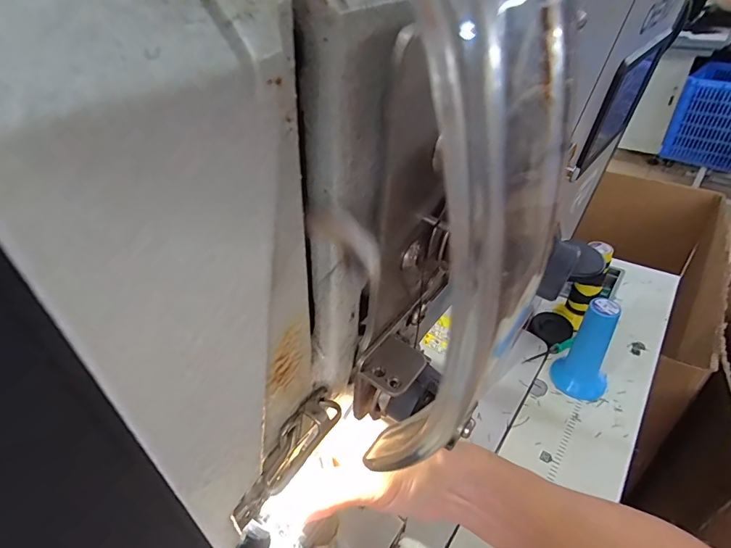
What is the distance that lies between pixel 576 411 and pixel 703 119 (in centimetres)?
236.7

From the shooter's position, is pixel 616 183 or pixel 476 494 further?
pixel 616 183

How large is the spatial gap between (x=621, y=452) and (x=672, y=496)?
1.560 ft

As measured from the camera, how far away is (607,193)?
3.745 feet

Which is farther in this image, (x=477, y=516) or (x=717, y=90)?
(x=717, y=90)

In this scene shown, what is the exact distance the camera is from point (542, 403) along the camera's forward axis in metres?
0.48

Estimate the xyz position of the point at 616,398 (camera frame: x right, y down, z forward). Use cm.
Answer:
(29.1, 14.4, 47.4)

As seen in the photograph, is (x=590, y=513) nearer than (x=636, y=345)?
Yes

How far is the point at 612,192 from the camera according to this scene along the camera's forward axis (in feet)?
3.72

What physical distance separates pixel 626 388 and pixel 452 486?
1.144 ft

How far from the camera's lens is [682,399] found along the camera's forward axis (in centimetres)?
66.3

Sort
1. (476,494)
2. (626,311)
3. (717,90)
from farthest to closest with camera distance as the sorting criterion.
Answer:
1. (717,90)
2. (626,311)
3. (476,494)

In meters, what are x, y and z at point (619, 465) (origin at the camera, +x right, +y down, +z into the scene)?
(0.259, 0.195, 0.417)

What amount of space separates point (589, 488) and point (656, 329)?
26.1 cm

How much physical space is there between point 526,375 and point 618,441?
112 millimetres

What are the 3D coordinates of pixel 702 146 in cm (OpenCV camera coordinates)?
(178.8, -67.9, 216.8)

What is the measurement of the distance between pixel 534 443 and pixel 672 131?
2496mm

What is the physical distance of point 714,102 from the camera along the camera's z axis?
2004 millimetres

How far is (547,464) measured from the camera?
42.3 centimetres

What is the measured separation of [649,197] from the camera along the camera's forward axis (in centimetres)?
111.0

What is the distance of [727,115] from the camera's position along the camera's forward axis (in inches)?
77.86

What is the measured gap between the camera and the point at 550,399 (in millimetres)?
479

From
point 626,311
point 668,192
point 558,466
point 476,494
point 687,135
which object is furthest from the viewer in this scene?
point 687,135
